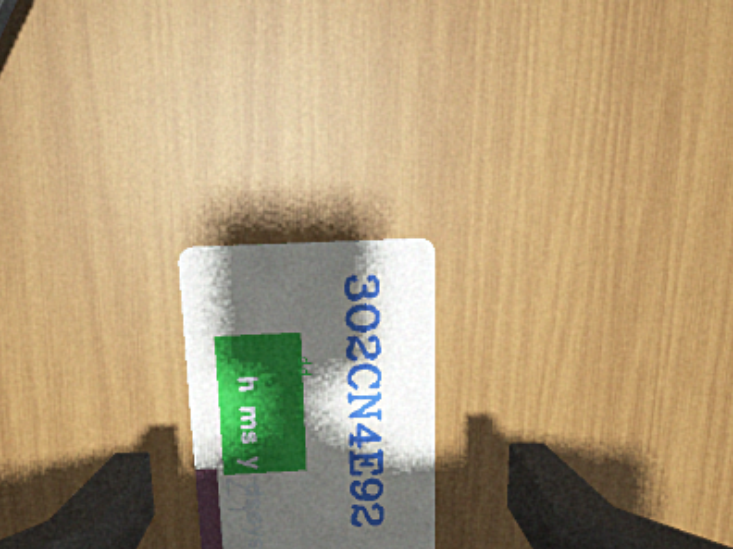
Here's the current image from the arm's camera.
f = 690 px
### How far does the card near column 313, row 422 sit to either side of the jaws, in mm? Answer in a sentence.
The side offset from the fingertips to the card near column 313, row 422 works out to 3 millimeters left.

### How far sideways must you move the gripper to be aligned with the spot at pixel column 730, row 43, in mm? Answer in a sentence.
The left-right offset of the spot at pixel column 730, row 43 with respect to the end effector is 83 millimeters right.

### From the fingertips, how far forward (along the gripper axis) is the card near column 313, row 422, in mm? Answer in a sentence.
Moving straight along its axis, the tool tip reaches the level of the card near column 313, row 422 after 33 millimeters.

